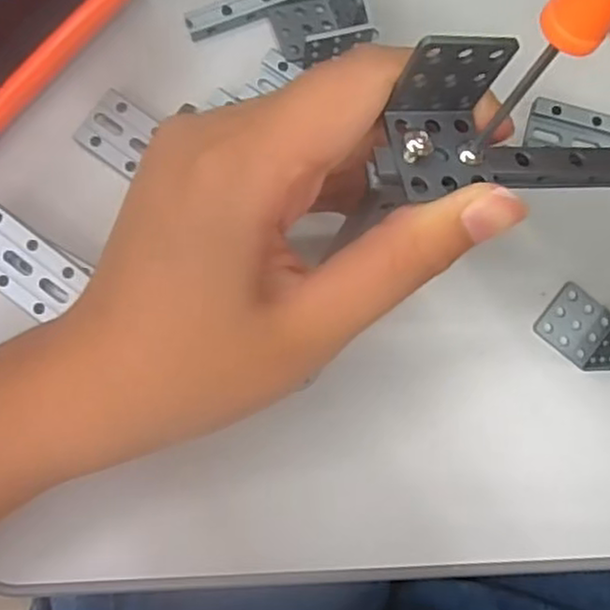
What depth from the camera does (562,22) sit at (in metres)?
0.123

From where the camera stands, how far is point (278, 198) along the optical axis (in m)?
0.151

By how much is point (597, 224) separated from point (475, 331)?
0.064 m

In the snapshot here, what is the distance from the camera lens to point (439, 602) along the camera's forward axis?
42.1cm

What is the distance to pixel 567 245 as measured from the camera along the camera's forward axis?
0.260 metres

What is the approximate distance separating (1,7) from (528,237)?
205 millimetres

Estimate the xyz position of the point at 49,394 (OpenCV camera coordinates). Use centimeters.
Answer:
(-6.6, 2.3, 17.5)

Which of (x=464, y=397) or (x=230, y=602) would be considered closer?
(x=464, y=397)

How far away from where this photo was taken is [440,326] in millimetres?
257

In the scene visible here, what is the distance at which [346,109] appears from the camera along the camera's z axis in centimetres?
15.1

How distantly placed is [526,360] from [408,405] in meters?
0.050

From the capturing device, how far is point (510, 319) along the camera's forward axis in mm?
260

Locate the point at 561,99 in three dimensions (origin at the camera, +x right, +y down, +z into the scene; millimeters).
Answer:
(99, -79, 259)

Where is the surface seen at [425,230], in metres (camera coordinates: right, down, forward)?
(0.028, -0.017, 0.156)

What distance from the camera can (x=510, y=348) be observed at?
0.260 metres

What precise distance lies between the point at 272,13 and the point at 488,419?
0.177 m

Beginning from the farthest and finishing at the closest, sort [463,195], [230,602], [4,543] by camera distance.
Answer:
[230,602] → [4,543] → [463,195]

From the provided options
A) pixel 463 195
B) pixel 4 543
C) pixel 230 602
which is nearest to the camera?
pixel 463 195

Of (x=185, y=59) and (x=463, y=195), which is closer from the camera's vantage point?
(x=463, y=195)

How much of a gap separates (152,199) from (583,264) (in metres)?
0.177

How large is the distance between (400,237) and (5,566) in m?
0.192

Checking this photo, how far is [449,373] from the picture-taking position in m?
0.257
